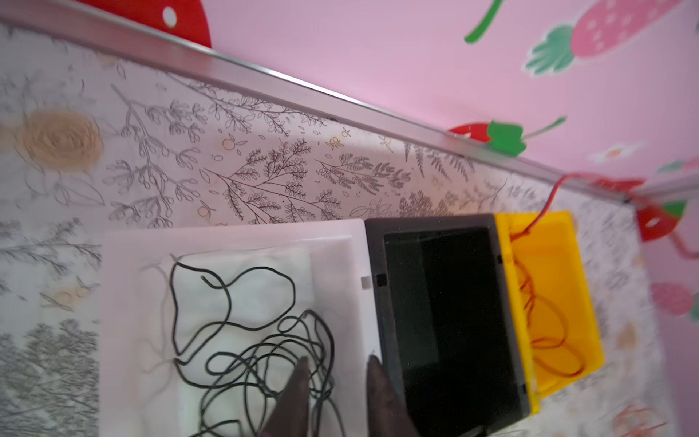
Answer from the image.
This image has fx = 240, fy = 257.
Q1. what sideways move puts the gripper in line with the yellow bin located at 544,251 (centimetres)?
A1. That's 22.3 centimetres right.

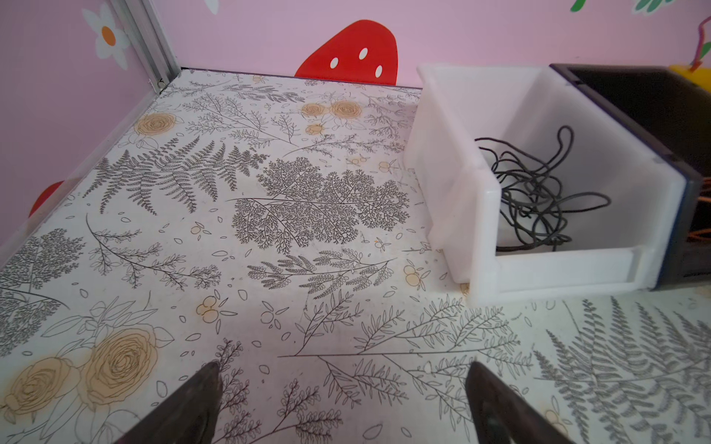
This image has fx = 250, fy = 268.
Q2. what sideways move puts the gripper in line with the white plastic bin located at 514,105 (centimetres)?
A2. That's 16.3 centimetres right.

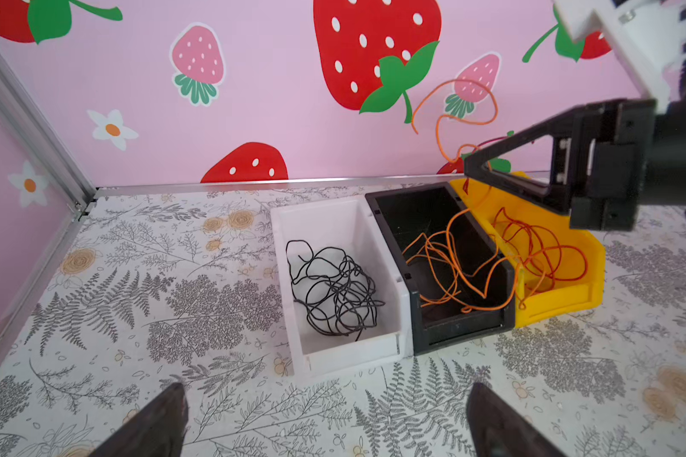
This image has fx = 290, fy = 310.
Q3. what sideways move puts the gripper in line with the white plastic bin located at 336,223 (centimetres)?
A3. That's 1.4 centimetres right.

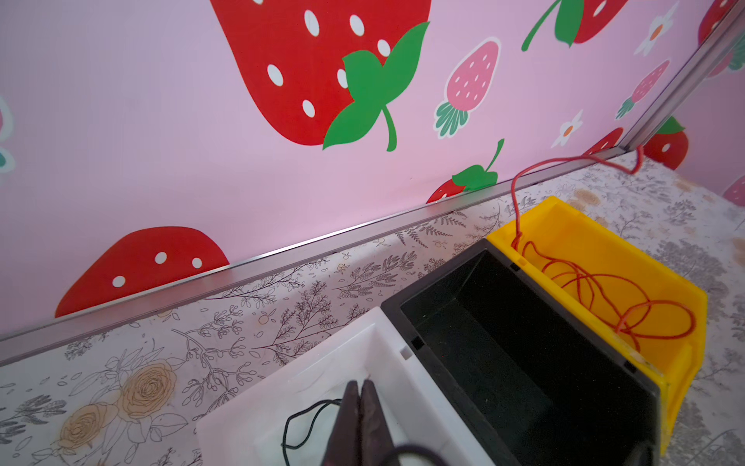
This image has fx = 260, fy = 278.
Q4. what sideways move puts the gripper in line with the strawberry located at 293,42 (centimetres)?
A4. That's 4.8 centimetres left.

